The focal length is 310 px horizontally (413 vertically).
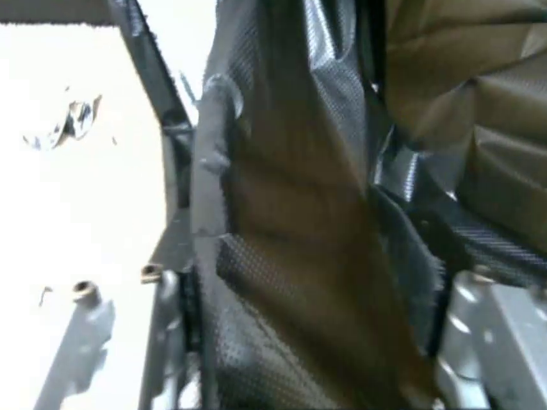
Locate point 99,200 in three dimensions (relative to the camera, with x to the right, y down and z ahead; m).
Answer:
(-0.209, -0.004, 0.376)

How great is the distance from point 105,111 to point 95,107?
0.045ft

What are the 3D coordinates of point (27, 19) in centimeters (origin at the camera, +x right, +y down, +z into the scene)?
(-33.3, -18.8, 42.6)

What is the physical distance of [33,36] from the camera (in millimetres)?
432

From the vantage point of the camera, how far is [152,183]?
1.274 ft

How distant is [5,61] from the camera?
0.42 m

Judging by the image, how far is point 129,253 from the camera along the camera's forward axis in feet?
1.19

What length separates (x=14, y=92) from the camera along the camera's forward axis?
1.331 ft

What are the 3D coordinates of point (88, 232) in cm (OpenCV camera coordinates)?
(-21.5, 2.4, 36.4)

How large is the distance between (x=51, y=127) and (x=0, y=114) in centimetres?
7.2

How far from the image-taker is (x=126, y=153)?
396mm

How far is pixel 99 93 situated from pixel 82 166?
8.1 centimetres

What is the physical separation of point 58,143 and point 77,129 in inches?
1.02

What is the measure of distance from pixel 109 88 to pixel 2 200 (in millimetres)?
159

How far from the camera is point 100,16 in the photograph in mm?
432

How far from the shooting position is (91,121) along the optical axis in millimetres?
400

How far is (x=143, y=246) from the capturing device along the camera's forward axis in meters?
0.36

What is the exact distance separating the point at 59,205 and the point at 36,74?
150mm
